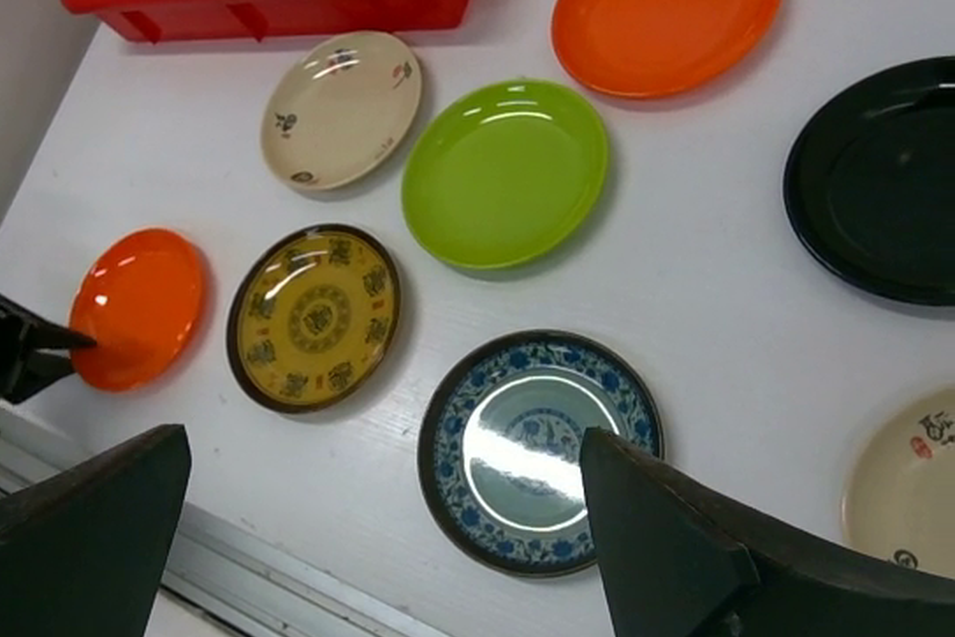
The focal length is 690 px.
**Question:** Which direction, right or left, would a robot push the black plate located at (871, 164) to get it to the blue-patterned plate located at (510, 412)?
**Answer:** Left

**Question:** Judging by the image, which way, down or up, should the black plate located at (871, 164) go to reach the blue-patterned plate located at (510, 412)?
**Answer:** Down

